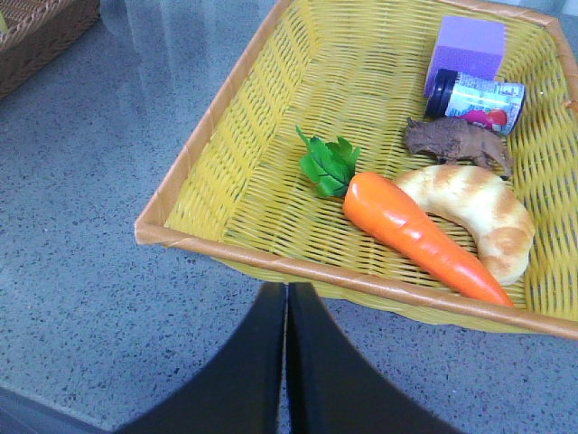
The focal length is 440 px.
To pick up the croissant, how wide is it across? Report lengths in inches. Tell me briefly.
1.7 inches
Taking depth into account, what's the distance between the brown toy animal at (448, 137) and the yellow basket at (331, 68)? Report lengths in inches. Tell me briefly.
roughly 6.2 inches
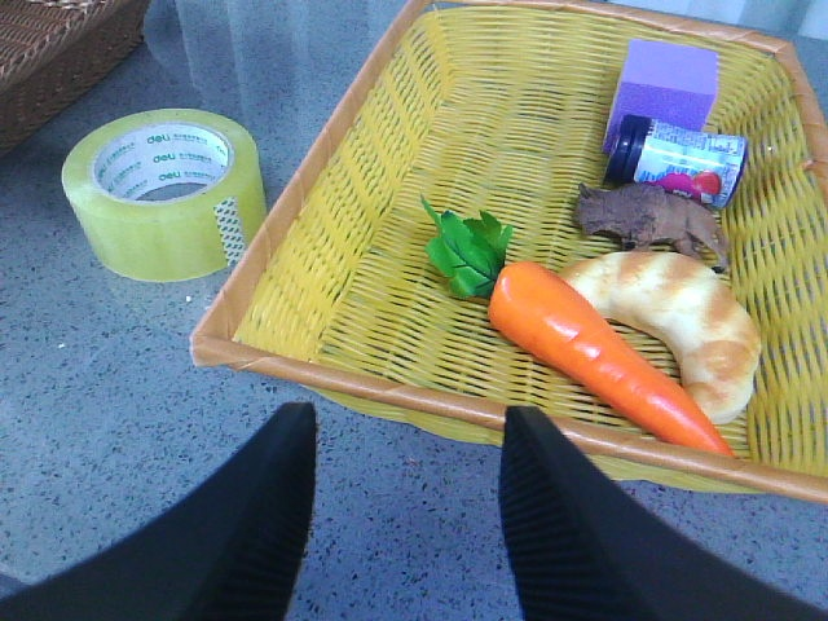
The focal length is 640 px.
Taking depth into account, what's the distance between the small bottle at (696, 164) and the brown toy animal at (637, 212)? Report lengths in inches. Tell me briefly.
roughly 2.1 inches
